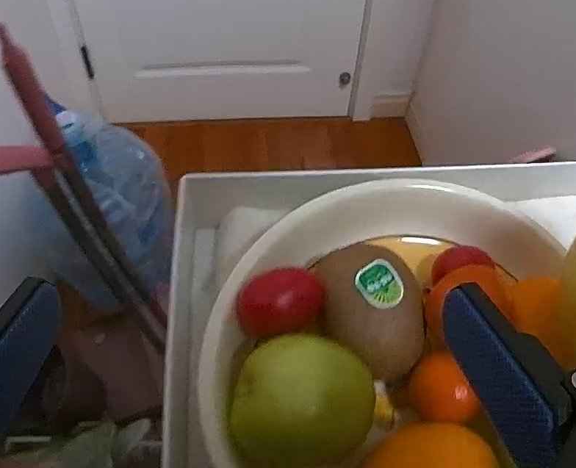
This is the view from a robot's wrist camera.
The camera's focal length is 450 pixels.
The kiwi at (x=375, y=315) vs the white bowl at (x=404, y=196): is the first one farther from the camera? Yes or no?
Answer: no
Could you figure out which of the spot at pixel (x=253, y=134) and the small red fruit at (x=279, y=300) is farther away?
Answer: the spot at pixel (x=253, y=134)
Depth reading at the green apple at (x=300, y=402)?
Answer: 0.146 metres
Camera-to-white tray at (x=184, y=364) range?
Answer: 0.171 metres
